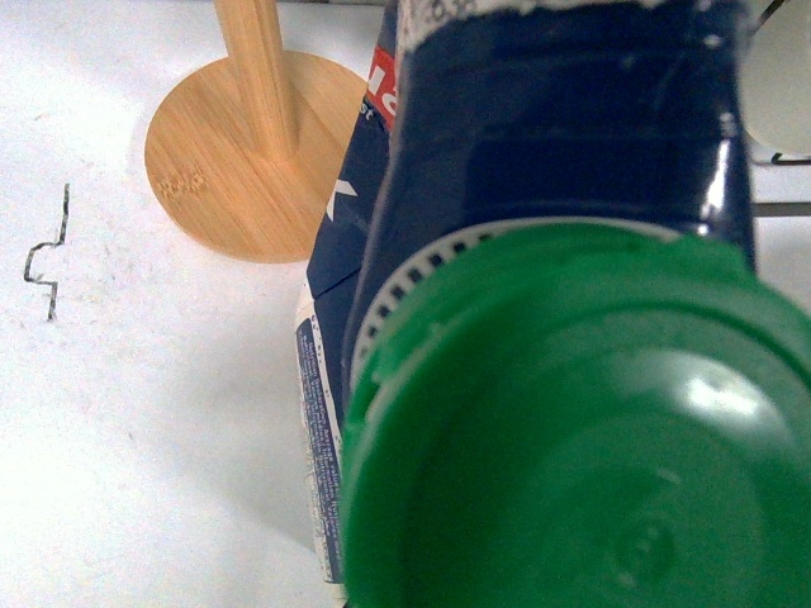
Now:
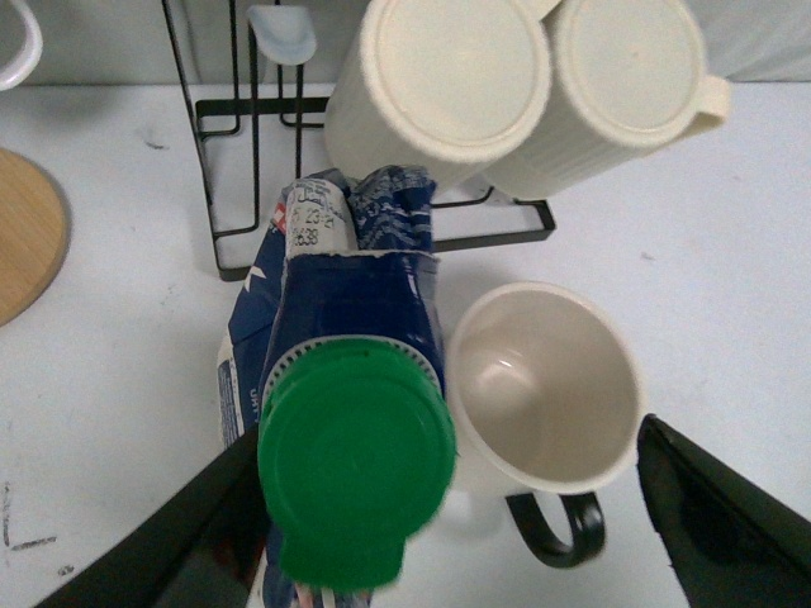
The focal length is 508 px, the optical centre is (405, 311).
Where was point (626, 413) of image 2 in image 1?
out of view
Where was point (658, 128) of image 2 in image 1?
out of view
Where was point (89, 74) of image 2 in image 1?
out of view
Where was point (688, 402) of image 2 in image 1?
out of view
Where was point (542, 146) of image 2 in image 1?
out of view
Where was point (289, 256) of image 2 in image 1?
moved
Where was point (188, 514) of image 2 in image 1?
on the gripper
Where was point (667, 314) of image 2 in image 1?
out of view
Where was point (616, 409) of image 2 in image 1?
out of view
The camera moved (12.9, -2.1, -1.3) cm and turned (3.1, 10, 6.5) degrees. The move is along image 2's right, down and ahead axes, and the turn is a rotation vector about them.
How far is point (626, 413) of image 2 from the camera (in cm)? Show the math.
Match in image 1: out of view, so can't triangulate
Depth by eye ≈ 23.1 cm
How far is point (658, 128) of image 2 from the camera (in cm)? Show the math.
Match in image 1: out of view, so can't triangulate
Depth by eye ≈ 21.0 cm
